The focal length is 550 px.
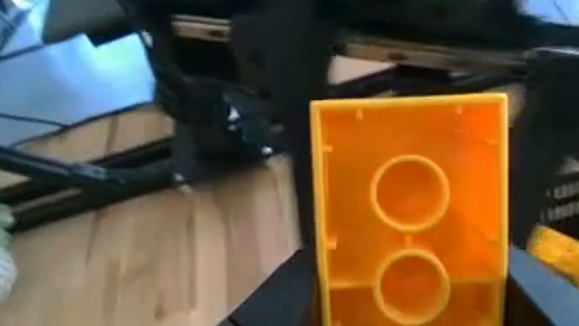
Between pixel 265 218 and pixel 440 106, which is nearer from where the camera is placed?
pixel 440 106

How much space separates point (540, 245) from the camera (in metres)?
0.462

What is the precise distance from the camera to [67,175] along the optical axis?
25.59 inches

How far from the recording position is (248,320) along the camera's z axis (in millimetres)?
75

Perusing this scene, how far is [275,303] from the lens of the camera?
81 mm

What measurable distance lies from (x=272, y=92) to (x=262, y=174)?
1.584 feet

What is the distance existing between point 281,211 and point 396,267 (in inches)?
20.36

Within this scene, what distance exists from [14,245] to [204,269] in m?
0.268

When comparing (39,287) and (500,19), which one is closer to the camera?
(500,19)

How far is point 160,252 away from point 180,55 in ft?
1.442

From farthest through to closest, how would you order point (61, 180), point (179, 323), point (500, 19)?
point (61, 180) > point (179, 323) > point (500, 19)

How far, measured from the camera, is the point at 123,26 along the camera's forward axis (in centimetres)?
94.4

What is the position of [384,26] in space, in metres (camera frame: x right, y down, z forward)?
(0.031, -0.045, 0.179)

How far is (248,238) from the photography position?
0.594 metres

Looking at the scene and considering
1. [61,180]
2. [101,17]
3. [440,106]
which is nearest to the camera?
[440,106]

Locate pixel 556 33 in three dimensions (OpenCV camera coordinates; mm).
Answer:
(89, -43, 176)

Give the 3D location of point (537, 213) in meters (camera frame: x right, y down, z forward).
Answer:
(0.074, 0.015, 0.157)

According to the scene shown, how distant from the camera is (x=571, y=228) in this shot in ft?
1.595

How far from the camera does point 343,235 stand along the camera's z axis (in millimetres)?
94

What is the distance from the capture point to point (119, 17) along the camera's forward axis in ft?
3.050

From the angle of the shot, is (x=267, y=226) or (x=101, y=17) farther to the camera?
(x=101, y=17)

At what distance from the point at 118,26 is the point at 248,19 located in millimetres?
831

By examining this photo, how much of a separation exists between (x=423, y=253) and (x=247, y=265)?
1.615ft
